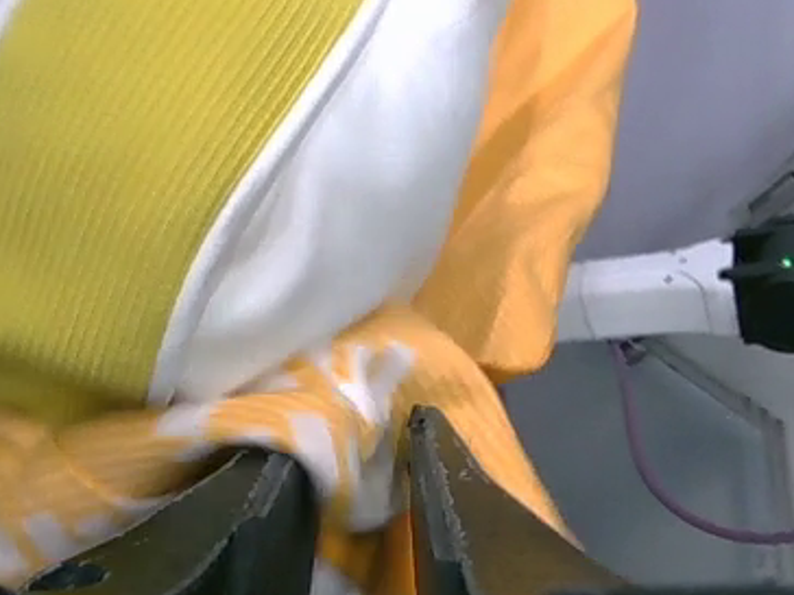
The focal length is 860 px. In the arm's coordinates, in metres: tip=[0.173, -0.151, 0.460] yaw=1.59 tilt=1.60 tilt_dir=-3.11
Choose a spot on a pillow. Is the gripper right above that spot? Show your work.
Pillow: at (140, 118)
Where the gripper would land: below the picture
Offset right in the picture ≈ -0.053 m
Offset up in the picture ≈ 0.022 m
Picture right, in the arm's axes = (cos(yaw), sin(yaw)) = (cos(1.59), sin(1.59)) = (-0.019, 1.000)
Picture up, in the arm's axes = (-sin(yaw), cos(yaw)) = (-1.000, -0.019)
Move = offset right · picture right + offset up · picture up = -0.053 · (-0.019, 1.000) + 0.022 · (-1.000, -0.019) = (-0.021, -0.053) m
Target = tip + move = (0.173, -0.151) + (-0.021, -0.053) = (0.152, -0.204) m
Length of the move = √((-0.021)² + (-0.053)²) = 0.057 m
Lined up (within 0.02 m)? 0.057 ≥ 0.02, so no
